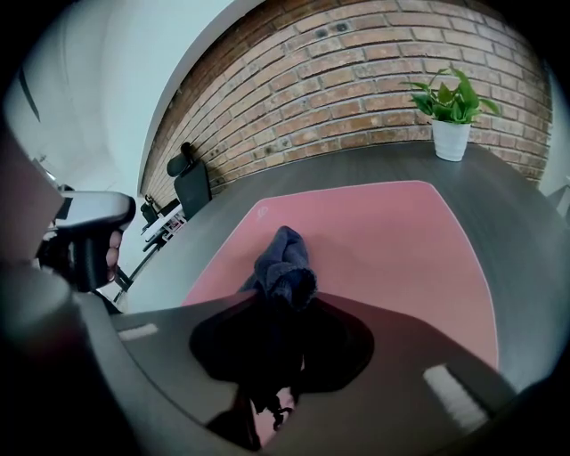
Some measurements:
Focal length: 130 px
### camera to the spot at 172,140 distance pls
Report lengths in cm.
From where the picture was taken, the spot at 172,140 is about 77.7 cm away.

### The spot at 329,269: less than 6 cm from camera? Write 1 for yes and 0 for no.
0

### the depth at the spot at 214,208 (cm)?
The spot at 214,208 sits 51.0 cm from the camera.

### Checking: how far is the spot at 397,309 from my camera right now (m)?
The depth of the spot at 397,309 is 0.087 m.

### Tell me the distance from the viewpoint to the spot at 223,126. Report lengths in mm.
Along the camera's viewing axis, the spot at 223,126 is 578 mm out.

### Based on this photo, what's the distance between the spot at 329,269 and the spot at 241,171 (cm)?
Going straight from the spot at 329,269 to the spot at 241,171 covers 76.6 cm.

